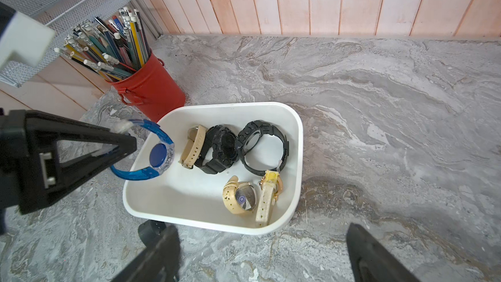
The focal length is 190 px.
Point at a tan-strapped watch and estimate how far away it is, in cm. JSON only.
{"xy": [196, 132], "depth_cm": 35.0}
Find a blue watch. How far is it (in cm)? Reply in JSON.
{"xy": [162, 154], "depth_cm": 25.5}
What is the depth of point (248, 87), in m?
0.424
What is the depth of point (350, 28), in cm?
42.9
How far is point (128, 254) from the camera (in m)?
0.291
